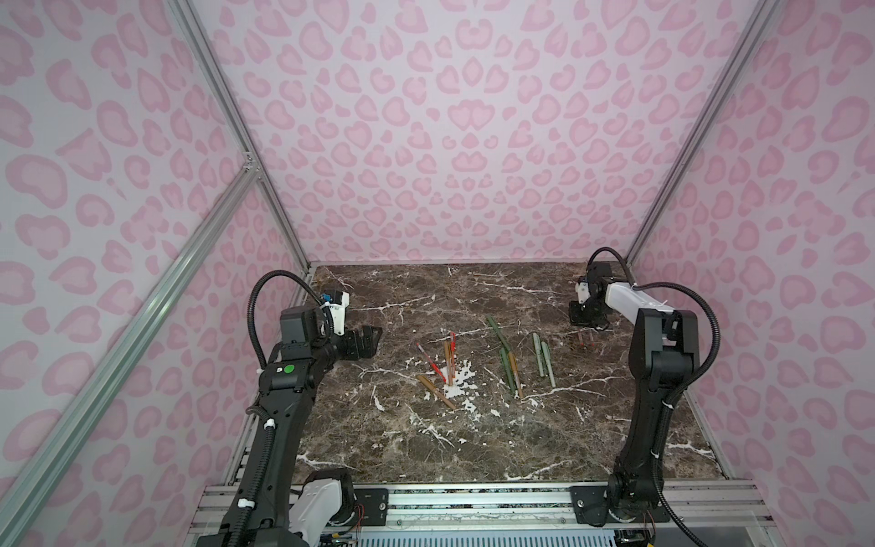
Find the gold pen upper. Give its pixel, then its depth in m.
(447, 346), 1.002 m
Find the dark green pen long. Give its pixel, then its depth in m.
(488, 316), 1.071 m
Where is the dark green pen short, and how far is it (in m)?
(504, 358), 0.977 m
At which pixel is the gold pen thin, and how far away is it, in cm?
(512, 355), 98.4 cm
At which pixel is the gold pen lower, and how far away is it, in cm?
(421, 377), 94.4 cm
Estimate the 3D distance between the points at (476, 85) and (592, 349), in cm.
78.1
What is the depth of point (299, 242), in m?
1.189
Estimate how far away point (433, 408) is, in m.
0.895
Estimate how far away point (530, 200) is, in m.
1.083
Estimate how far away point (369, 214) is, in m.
1.110
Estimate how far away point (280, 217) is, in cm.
107.9
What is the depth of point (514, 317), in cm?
108.1
